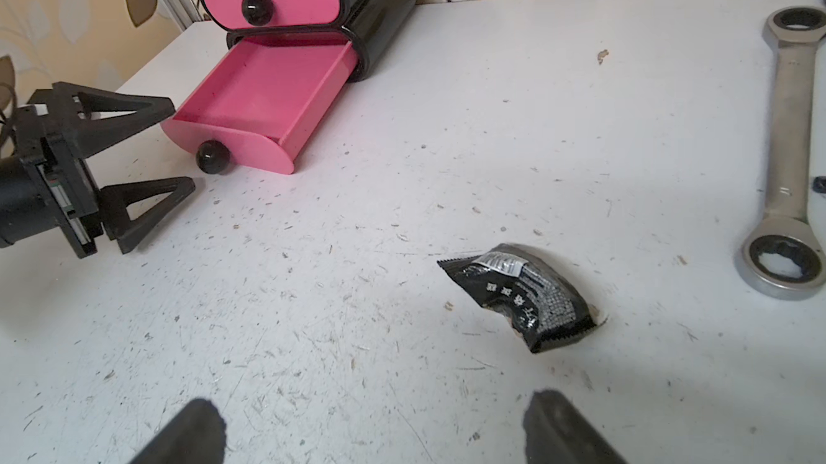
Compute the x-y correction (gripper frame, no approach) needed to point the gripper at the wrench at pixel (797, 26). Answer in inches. 12.6 inches to the right / 1.9 inches up
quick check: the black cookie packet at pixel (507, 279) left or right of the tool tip Right
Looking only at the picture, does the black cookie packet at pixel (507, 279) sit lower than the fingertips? No
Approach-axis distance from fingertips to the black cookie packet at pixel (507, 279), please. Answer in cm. 11.9 centimetres
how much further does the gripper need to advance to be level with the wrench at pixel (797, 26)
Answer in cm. 26.8 centimetres
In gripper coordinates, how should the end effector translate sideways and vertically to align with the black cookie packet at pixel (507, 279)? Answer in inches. 3.0 inches to the right / 2.2 inches down
